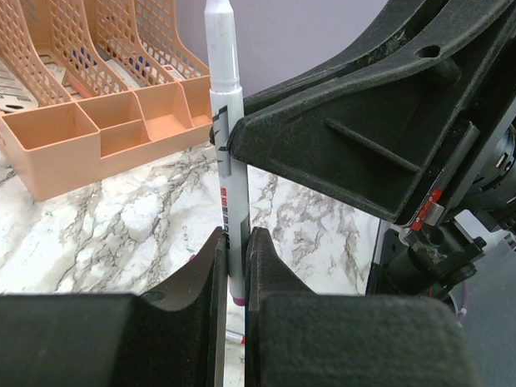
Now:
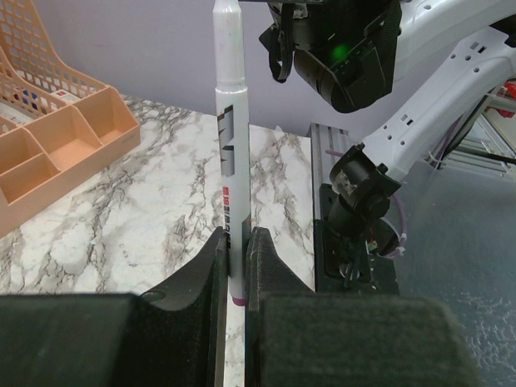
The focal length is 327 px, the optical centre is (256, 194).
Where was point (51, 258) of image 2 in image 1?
[120, 219]
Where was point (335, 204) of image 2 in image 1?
[401, 255]
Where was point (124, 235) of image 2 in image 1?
[189, 219]
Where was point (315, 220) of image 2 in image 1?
[374, 263]
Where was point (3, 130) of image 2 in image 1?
[114, 88]
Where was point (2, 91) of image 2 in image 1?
[121, 52]
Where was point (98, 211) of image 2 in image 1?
[171, 188]
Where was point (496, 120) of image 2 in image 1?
out of view
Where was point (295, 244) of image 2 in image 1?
[347, 281]
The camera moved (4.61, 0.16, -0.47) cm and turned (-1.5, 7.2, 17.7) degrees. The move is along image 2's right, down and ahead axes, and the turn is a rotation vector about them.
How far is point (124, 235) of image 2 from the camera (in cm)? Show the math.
Same point in image 1: (189, 219)
Lens distortion: small
Without the rotation = (189, 219) rotated by (1.5, -7.2, -17.7) degrees = (156, 237)
Disparity in x = 156 − 124 = 32 px
Pixels from centre = 156 − 256 = -100 px
Depth = (focal length × move right − pixels from centre × move ahead) / disparity = (327 × 4.61 − (-100) × (-0.47)) / 32 = (1507.47 − 47) / 32 = 1460.47 / 32 = 45.6 cm
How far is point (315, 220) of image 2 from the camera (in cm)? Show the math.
Same point in image 1: (374, 263)
Lens distortion: small
Without the rotation = (374, 263) rotated by (1.5, -7.2, -17.7) degrees = (343, 220)
Disparity in x = 343 − 315 = 28 px
Pixels from centre = 343 − 256 = 87 px
Depth = (focal length × move right − pixels from centre × move ahead) / disparity = (327 × 4.61 − 87 × (-0.47)) / 28 = (1507.47 − (-40.89)) / 28 = 1548.36 / 28 = 55.3 cm
